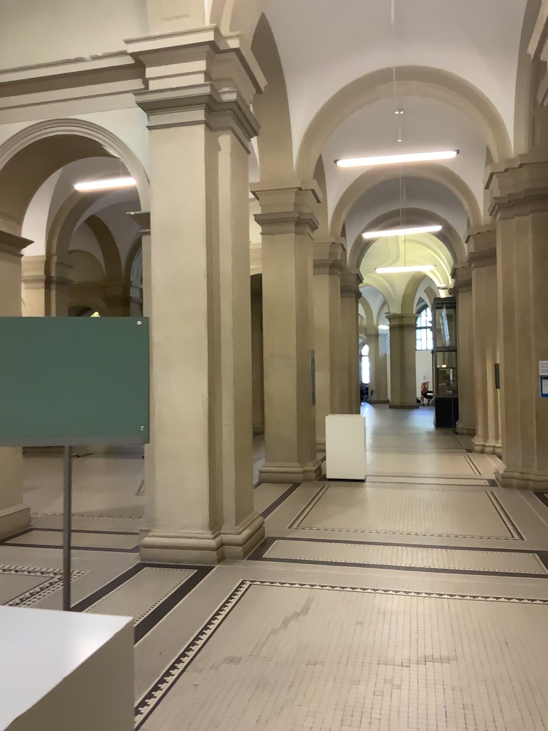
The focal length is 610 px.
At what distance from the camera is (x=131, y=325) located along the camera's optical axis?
1.95 meters

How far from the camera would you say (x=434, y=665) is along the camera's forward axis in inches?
133

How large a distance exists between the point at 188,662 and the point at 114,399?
2.18 m

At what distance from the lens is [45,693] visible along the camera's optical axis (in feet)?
4.03

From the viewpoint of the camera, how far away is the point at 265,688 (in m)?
3.15

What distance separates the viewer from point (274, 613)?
4.11m

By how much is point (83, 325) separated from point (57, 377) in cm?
18

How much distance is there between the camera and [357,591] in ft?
14.8

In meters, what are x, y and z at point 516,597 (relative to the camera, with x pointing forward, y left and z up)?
(4.37, -1.74, -1.71)

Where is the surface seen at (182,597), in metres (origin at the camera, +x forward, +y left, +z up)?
(4.38, 0.65, -1.72)

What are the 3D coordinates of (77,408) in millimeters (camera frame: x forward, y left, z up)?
(1925, 617, -160)

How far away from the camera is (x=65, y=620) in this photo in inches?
59.9

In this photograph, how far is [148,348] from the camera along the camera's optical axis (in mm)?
2004

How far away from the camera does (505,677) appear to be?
3.26 metres
